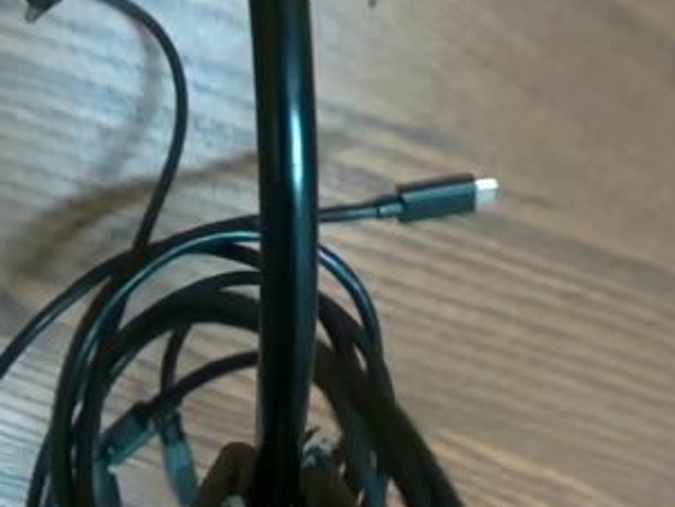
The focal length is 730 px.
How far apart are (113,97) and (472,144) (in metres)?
0.16

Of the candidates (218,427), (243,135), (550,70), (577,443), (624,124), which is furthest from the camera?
(577,443)

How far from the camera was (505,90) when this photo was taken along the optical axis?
1.069 ft

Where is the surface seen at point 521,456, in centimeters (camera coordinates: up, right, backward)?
(-10.2, 9.2, -37.9)

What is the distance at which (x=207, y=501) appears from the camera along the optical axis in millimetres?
76

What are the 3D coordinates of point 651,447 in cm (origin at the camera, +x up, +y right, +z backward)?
(-10.7, 17.3, -41.9)

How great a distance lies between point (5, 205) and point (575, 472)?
1.029ft

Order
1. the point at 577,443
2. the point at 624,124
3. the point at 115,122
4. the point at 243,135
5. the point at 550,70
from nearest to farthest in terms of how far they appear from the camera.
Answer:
the point at 115,122
the point at 243,135
the point at 550,70
the point at 624,124
the point at 577,443

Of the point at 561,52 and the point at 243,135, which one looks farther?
the point at 561,52

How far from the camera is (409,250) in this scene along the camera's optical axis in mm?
323

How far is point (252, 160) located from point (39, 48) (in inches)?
3.44

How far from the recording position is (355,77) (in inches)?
11.57

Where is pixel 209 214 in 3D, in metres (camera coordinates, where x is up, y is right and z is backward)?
(0.015, -0.050, -0.281)

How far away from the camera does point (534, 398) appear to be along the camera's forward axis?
374 mm

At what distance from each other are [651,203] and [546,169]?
0.07 metres

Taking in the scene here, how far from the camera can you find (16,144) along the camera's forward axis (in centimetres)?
24.6

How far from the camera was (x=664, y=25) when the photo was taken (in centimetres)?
35.6

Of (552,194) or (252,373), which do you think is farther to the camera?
(552,194)

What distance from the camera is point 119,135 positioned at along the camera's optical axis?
260 millimetres

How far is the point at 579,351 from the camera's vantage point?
379 mm

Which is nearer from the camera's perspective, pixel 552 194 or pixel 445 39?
pixel 445 39

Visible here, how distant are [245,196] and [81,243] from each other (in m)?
0.07

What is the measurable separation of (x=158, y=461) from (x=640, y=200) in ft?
0.86
